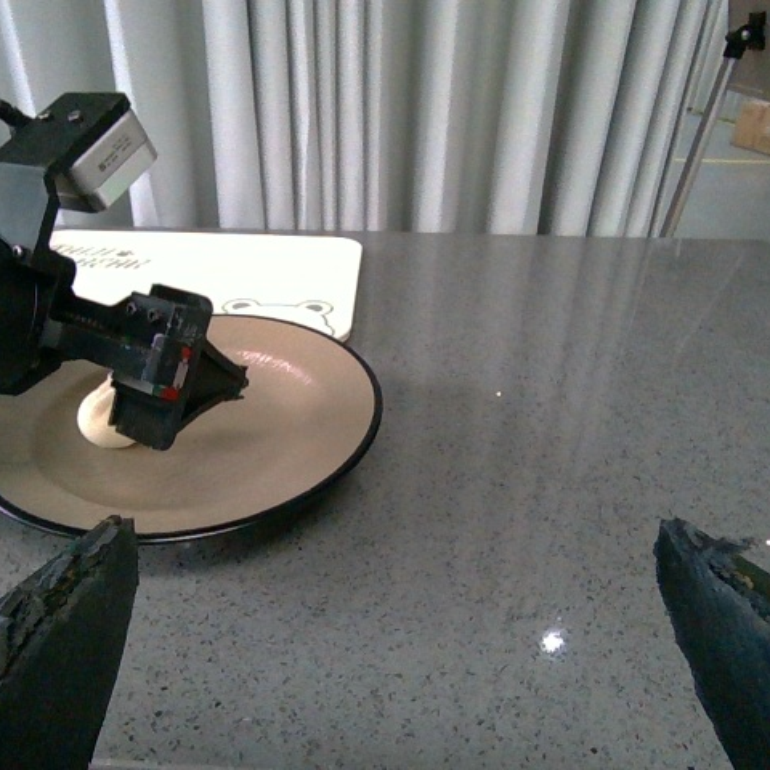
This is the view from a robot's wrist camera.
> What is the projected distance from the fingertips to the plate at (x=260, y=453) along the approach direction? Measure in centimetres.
21.9 centimetres
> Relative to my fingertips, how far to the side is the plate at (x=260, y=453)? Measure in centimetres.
Left: 4.8 centimetres
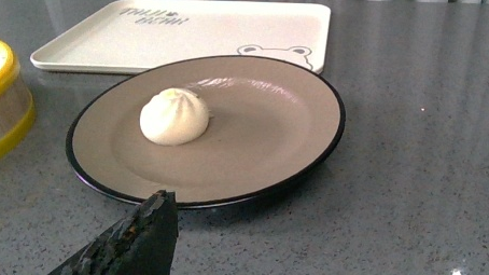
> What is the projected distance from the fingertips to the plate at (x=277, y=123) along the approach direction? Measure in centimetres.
25.6 centimetres
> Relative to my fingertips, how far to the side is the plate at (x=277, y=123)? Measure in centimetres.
Left: 3.6 centimetres
